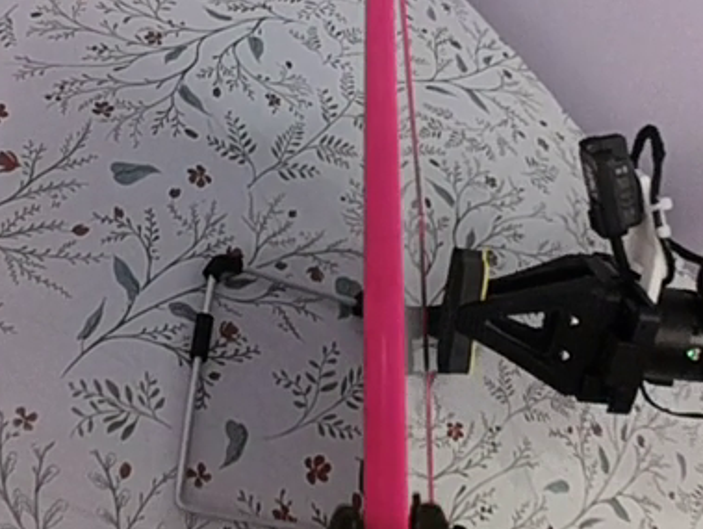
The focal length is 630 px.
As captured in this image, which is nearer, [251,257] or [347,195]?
[251,257]

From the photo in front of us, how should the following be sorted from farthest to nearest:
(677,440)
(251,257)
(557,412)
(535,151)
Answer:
(535,151), (677,440), (557,412), (251,257)

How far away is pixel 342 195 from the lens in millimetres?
463

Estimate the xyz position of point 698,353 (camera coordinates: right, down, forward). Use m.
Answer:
(0.199, 0.055, 0.327)

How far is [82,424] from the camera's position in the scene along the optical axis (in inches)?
11.53

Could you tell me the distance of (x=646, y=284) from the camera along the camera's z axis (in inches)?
12.69

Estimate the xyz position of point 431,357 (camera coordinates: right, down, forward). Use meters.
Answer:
(0.052, 0.061, 0.408)

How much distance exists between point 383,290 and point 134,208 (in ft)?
1.00

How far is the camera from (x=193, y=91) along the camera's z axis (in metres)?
0.44

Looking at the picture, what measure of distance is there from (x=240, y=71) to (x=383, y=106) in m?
0.39

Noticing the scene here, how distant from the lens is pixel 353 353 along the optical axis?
39.6 centimetres

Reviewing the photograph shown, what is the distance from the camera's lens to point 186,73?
44.8 cm

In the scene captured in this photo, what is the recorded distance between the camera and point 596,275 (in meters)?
0.34

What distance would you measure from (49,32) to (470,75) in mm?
431

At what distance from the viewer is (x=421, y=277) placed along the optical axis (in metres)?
0.45

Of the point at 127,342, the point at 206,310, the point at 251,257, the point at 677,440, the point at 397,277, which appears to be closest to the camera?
the point at 397,277

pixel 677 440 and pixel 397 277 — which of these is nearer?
pixel 397 277

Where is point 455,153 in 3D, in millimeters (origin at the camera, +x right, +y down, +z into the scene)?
(94, -100, 560)

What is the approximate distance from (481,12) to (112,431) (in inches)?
28.76

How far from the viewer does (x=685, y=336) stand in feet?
1.07

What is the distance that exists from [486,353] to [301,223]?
0.16 meters

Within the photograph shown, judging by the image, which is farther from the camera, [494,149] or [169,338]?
[494,149]

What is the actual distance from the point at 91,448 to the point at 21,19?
307mm
